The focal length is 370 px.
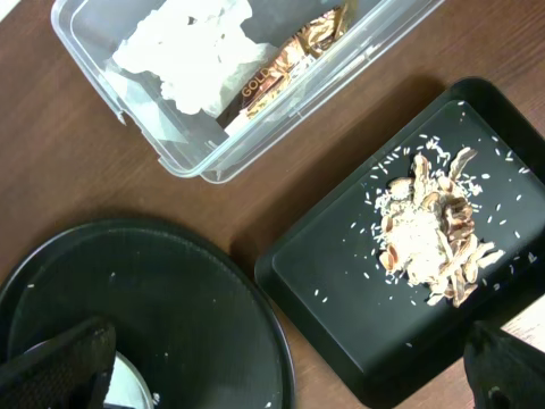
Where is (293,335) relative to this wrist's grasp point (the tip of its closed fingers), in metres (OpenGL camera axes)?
(0.019, -0.103, -0.290)

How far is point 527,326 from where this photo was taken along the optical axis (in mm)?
341

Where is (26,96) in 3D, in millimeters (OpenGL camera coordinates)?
(-285, 126, -435)

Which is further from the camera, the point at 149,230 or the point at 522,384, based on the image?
the point at 149,230

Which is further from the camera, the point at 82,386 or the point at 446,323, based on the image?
the point at 446,323

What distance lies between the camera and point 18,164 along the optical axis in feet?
1.445

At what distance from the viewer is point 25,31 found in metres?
0.432

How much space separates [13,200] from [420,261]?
46.2cm

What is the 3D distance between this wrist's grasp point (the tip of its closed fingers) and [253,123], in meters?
0.217

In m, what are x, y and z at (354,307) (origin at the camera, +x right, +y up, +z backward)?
(0.083, -0.104, -0.369)

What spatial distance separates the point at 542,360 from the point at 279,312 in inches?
13.01

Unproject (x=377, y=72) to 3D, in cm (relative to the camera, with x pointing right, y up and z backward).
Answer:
(10.4, 13.1, -35.8)

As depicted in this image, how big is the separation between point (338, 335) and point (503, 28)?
1.106 feet

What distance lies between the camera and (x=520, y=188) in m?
0.334

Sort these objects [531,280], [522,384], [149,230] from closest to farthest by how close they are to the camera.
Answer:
[522,384], [531,280], [149,230]

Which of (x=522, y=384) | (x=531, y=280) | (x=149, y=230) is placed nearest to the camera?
(x=522, y=384)

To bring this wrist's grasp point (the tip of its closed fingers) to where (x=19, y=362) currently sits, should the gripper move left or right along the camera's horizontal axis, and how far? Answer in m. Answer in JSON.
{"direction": "left", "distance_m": 0.050}

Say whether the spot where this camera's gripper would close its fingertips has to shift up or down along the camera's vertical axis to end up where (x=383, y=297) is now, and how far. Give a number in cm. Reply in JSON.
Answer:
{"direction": "down", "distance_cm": 5.8}

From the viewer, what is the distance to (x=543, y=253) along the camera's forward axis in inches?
13.06

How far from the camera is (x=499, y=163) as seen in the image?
337 mm

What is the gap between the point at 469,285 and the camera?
1.119ft

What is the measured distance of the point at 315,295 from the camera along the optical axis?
0.376 meters

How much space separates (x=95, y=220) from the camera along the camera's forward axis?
0.407 m

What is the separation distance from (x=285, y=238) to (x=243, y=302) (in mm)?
84

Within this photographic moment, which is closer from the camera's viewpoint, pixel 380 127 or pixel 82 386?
pixel 82 386

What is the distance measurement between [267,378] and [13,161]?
384mm

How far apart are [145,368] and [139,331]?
43mm
